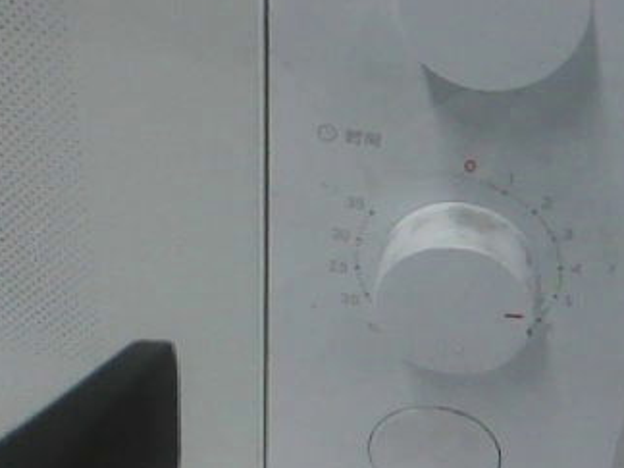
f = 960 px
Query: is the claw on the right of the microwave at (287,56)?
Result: Yes.
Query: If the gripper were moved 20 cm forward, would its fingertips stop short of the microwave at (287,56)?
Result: No.
